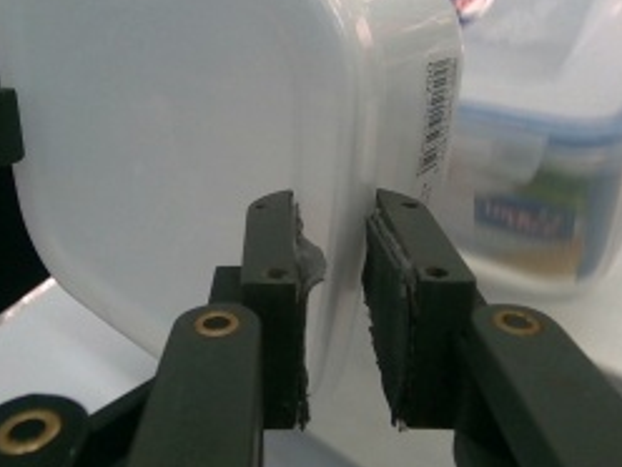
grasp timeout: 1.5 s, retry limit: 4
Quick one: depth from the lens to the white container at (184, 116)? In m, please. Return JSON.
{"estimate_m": 0.128}
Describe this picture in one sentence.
A dark two-fingered gripper is at the edge of a translucent white plastic container with a barcode, with another clear container bearing a blue label blurred behind it on a white surface.
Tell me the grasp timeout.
1.5 seconds
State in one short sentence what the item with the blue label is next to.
It is next to a larger translucent white container with a barcode.
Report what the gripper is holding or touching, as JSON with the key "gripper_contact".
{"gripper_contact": "translucent white plastic container"}
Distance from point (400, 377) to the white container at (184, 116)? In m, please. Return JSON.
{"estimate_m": 0.081}
